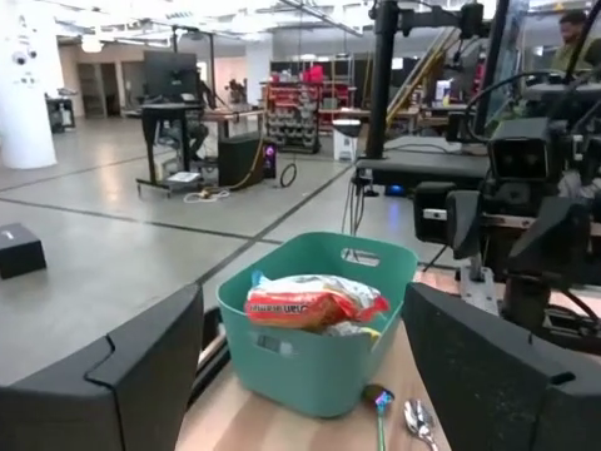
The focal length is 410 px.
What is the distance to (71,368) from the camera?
60mm

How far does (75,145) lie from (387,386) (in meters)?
6.819

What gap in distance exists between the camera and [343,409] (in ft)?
1.436

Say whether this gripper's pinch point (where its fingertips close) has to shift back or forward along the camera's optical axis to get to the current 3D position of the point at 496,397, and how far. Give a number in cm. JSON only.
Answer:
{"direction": "back", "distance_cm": 3.7}

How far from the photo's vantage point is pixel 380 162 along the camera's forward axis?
1124 mm

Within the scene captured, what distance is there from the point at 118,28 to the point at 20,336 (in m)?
5.136

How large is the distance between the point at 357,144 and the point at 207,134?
2.307m

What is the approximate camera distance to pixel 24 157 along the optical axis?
5134 mm

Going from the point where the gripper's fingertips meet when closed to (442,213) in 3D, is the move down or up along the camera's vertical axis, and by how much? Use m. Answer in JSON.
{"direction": "up", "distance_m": 0.032}

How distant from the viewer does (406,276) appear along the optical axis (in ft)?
1.910

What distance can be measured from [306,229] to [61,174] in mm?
3667

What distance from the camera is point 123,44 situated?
5.849m

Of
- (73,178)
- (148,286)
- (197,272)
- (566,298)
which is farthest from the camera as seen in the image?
(73,178)

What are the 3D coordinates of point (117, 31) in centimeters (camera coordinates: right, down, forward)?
(-264.6, -279.3, 565.7)

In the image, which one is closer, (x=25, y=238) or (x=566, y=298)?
(x=566, y=298)

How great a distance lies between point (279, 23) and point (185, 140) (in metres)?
2.366

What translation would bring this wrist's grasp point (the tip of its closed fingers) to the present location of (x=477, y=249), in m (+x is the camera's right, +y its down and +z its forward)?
(0.158, 0.002, 0.270)

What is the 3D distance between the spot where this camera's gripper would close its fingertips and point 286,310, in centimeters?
27.0

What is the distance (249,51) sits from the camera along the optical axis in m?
5.707

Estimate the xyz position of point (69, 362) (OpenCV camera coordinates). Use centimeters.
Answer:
(-3.7, 2.2, 6.2)

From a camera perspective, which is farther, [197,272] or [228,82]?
[228,82]

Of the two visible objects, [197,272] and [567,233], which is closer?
[567,233]

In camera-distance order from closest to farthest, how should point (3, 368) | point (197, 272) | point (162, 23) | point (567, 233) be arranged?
point (567, 233) < point (3, 368) < point (197, 272) < point (162, 23)

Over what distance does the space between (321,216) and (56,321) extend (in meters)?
2.336

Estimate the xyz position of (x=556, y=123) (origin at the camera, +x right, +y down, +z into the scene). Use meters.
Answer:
(0.215, -0.086, 0.359)

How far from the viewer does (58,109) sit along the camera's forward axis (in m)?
5.971

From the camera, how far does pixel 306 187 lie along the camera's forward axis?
4671mm
